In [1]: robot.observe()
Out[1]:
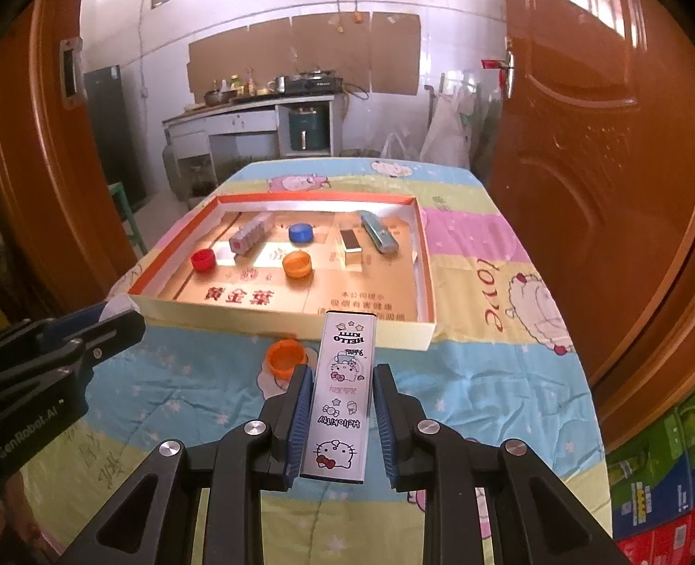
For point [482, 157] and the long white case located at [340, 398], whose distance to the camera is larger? Point [482, 157], I'd say.
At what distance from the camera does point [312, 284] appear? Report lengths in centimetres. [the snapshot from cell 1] Looks like 28.4 cm.
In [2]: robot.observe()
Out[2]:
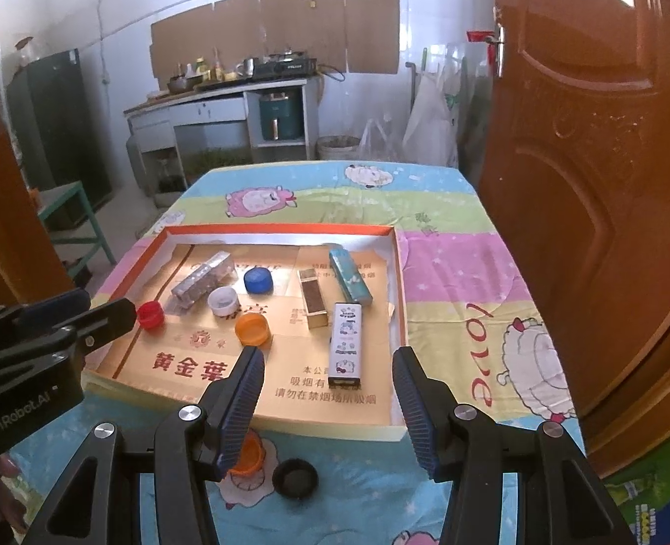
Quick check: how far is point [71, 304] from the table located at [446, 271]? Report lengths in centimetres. approx 34.8 cm
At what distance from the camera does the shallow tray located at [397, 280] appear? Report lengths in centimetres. Somewhere near 29.1 cm.
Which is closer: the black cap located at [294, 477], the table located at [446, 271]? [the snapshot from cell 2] The black cap, it seems.
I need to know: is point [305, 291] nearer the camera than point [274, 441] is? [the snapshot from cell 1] No.
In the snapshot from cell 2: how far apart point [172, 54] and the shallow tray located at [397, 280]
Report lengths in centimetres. Just about 241.7 cm.
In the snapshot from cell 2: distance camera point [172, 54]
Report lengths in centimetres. It's 159.1 cm away.
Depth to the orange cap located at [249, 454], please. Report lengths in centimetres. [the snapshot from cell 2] I'd estimate 17.8 cm.
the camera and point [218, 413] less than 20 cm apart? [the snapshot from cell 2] Yes.
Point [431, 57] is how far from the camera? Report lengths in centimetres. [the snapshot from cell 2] Close to 155.9 cm.
